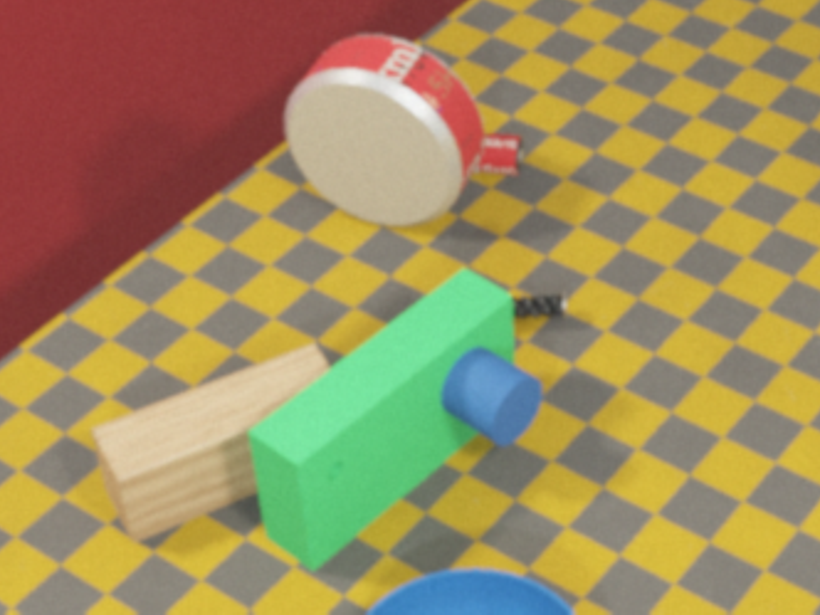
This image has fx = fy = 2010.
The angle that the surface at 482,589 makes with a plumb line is 9 deg.
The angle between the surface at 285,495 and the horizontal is 90 deg.
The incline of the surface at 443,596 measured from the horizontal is 78 deg.
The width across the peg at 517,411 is 0.03 m.
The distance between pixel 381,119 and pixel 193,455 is 0.18 m.
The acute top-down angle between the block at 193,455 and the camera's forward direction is 68 deg.
